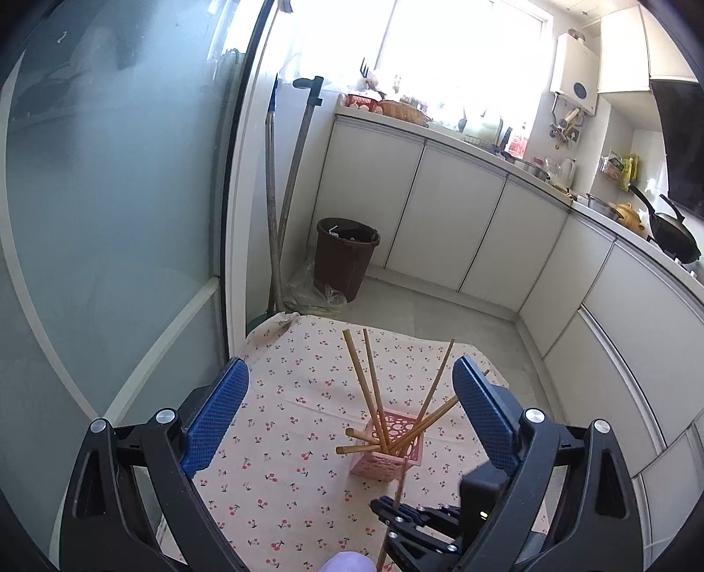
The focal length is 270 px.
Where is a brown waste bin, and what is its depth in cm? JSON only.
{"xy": [343, 257], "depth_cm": 101.4}
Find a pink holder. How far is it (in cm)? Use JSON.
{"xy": [382, 467], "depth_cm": 30.8}
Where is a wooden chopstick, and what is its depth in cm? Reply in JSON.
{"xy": [348, 336], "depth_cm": 31.4}
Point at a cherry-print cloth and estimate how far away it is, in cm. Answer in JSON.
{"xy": [277, 489], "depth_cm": 28.8}
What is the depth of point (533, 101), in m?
1.161
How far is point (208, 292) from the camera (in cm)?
33.0
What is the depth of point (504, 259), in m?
1.187
